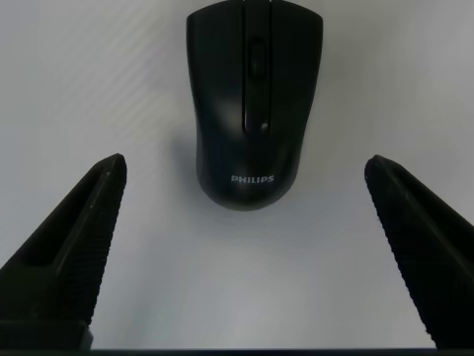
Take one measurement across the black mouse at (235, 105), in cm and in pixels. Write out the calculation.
Actual span: about 5.1 cm
Opposite edges: (195, 105), (310, 105)
Span in the image = 310 - 195 = 115 px
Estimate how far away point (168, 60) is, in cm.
16.0
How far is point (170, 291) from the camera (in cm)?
23.2
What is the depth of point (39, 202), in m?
0.20
